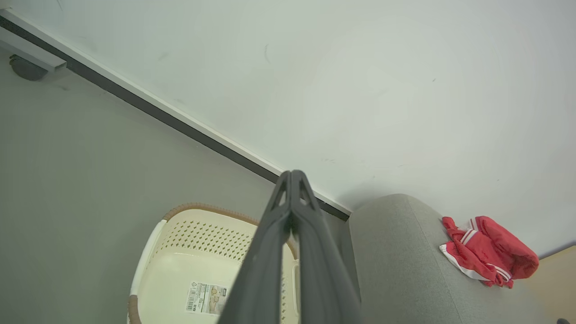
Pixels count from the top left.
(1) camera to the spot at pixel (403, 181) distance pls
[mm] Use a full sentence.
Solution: The spot at pixel (403, 181) has a depth from the camera of 775 millimeters.
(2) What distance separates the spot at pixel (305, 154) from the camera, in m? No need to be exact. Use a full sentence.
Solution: From the lens, the spot at pixel (305, 154) is about 0.70 meters away.
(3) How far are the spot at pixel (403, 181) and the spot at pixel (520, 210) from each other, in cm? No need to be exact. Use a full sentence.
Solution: The vector from the spot at pixel (403, 181) to the spot at pixel (520, 210) has a length of 59 centimeters.
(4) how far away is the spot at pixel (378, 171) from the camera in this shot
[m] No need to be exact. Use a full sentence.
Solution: The camera sees the spot at pixel (378, 171) at a depth of 0.75 meters.
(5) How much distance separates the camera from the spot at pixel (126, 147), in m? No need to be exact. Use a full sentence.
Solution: The spot at pixel (126, 147) appears at a camera distance of 0.51 meters.
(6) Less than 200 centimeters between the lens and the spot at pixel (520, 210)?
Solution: Yes.
